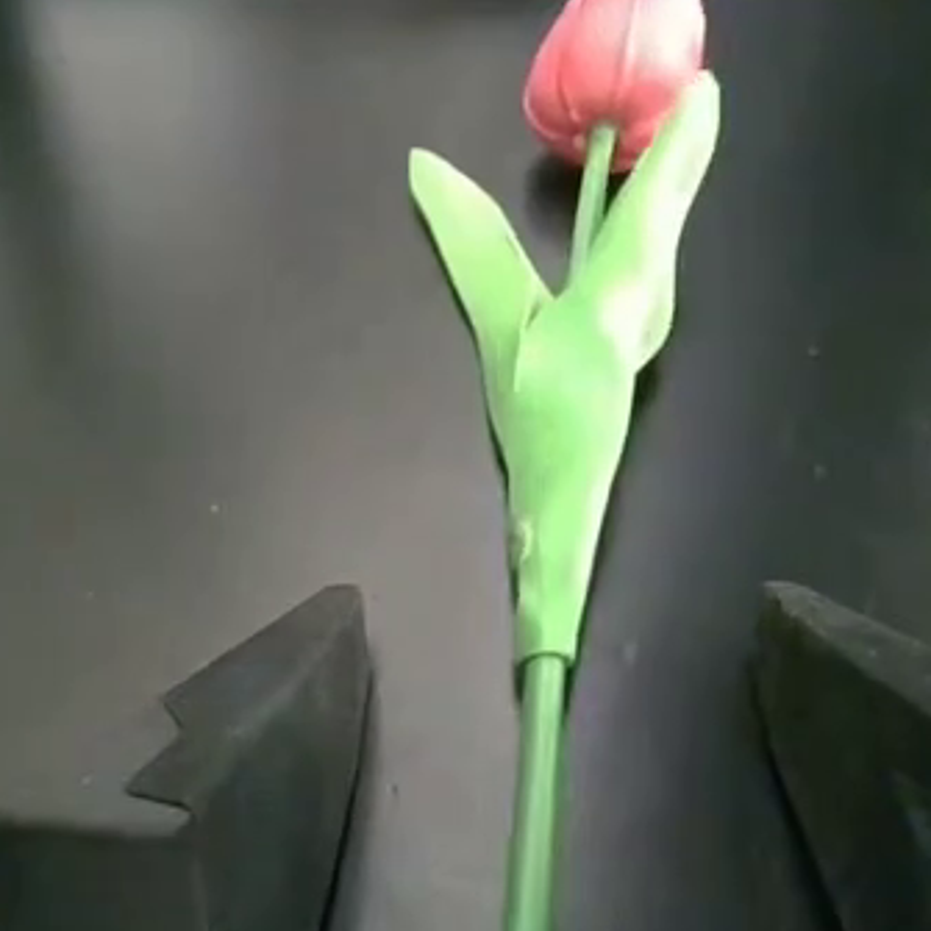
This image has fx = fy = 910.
<question>What's the offset between my fingertips and the red tulip, per axis of my own frame?</question>
<answer>1.1 centimetres to the right, 6.8 centimetres up, 6.9 centimetres forward</answer>
